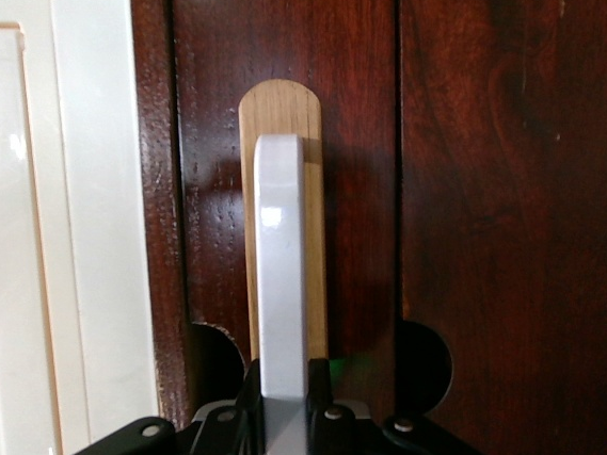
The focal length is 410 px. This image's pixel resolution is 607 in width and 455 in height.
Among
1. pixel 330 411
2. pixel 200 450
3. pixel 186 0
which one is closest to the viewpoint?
pixel 200 450

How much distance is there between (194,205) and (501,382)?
0.450ft

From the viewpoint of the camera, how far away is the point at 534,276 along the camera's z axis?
6.02 inches

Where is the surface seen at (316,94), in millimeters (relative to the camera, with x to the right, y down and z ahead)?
(5, -48, 147)

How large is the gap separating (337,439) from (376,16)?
13.3 cm

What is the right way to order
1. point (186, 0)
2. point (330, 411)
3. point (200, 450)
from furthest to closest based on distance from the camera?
point (186, 0), point (330, 411), point (200, 450)

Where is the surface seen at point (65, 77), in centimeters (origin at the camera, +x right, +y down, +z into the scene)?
(-8.5, -5.4, 15.0)

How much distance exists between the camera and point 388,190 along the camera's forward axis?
151mm

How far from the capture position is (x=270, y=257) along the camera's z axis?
0.404ft

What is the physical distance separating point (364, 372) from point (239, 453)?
7.4cm

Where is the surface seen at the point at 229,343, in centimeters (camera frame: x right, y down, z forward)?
(-2.9, 4.6, 16.3)

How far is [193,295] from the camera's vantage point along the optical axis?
0.525ft

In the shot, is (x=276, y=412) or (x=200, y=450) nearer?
(x=200, y=450)

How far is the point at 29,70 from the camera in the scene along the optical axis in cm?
15.0

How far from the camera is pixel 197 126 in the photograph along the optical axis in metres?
0.151

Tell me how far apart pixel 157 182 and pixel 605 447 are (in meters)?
0.204

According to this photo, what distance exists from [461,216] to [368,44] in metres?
0.070

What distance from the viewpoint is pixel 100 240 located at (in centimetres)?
15.9

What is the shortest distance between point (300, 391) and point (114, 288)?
8.4cm

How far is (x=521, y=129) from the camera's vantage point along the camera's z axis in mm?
146

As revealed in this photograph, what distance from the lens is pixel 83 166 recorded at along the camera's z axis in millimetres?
155

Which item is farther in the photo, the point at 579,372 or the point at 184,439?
the point at 579,372
